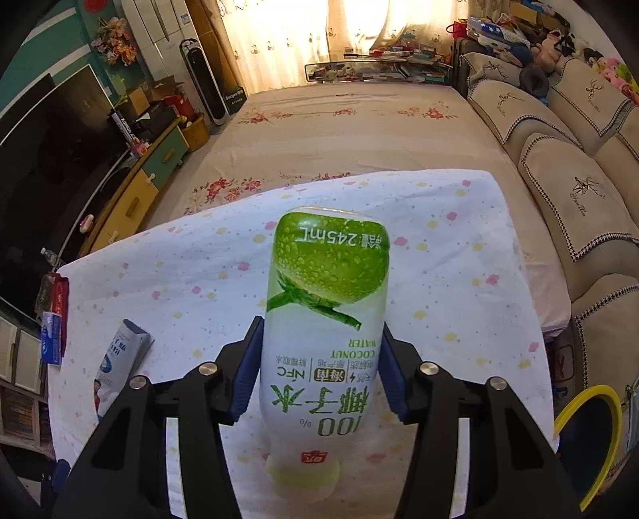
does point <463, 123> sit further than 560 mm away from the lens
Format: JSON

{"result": true}

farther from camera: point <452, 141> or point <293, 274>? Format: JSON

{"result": "point <452, 141>"}

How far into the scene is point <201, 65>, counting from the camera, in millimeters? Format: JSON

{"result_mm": 1329}

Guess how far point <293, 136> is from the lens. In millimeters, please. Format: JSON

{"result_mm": 1233}

